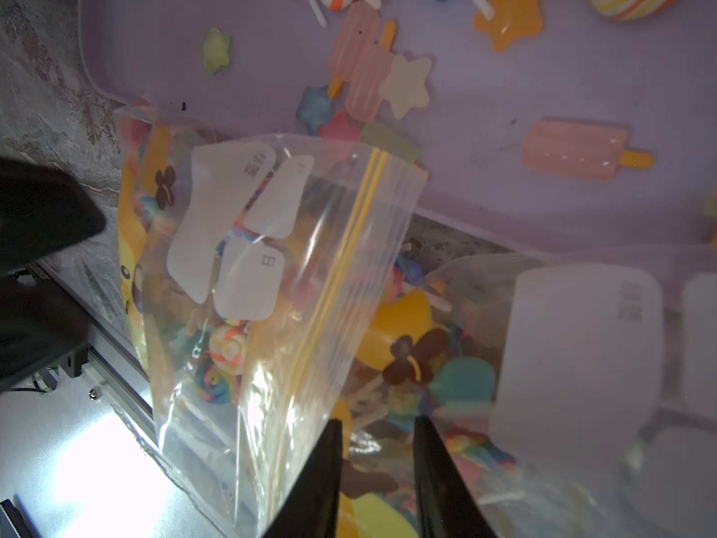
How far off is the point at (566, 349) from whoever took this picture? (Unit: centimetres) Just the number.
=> 6.9
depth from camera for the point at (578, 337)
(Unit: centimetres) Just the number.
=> 6.8
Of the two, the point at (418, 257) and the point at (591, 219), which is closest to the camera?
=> point at (591, 219)
